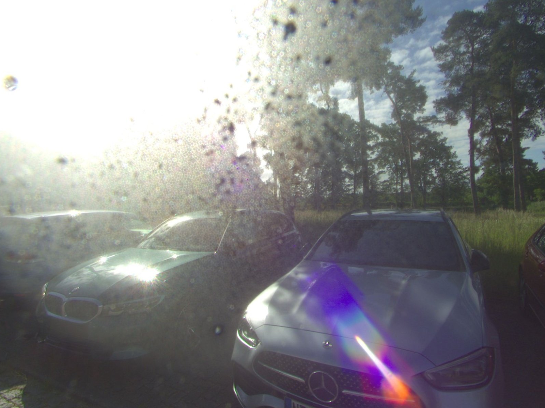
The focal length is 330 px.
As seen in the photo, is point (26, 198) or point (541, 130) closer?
point (541, 130)

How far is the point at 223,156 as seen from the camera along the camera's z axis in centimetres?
2317

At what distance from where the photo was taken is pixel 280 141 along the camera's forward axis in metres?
9.43

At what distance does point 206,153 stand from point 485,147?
41.7 m

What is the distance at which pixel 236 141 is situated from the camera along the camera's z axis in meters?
26.6

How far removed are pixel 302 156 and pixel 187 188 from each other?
43.0 feet

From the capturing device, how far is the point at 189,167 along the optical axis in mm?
24118

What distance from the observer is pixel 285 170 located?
11.9 m

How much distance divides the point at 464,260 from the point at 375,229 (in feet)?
2.77

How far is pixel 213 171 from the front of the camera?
24991 mm

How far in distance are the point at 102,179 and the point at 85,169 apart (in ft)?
23.7

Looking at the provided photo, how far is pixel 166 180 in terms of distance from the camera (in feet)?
84.9

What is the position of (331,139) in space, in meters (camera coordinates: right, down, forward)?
(2.12, -2.24, 12.15)

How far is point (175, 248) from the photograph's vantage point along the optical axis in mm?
4627

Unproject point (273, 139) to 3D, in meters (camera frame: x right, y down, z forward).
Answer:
(0.00, -1.79, 9.62)

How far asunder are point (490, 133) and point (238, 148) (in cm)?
3249

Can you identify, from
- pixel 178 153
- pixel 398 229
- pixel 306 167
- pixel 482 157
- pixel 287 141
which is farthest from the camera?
pixel 482 157

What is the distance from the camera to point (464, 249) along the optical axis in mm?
3069

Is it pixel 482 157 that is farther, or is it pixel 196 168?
pixel 482 157

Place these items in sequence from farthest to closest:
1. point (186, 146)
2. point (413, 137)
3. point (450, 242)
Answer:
1. point (413, 137)
2. point (186, 146)
3. point (450, 242)

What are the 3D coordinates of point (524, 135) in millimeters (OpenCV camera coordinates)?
(30010, -7800, 40408)

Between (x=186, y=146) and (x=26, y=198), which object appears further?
(x=26, y=198)

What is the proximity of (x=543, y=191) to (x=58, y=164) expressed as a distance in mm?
87246
